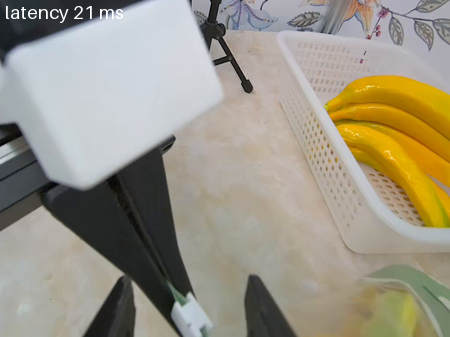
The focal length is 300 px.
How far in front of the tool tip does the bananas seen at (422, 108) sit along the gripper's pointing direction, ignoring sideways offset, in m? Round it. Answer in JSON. {"result_m": 0.29}
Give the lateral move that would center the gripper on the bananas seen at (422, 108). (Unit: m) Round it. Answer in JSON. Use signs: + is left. {"left_m": -0.29}
